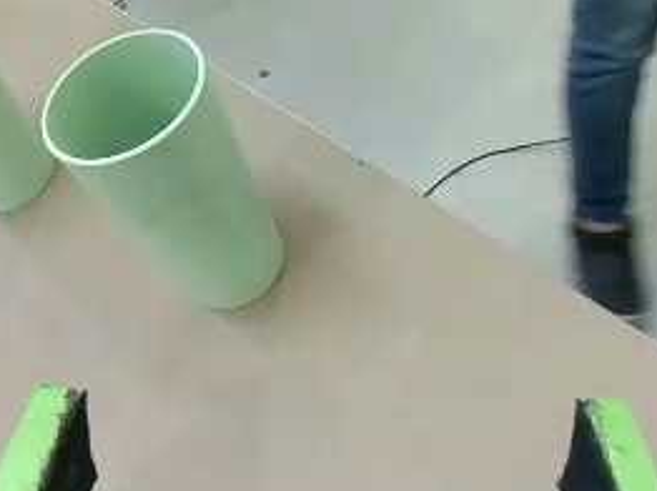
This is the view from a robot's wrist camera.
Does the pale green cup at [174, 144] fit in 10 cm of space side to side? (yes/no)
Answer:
yes
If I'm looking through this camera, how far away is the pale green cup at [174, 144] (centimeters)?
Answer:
In this image, the depth of the pale green cup at [174, 144] is roughly 41.9 cm.
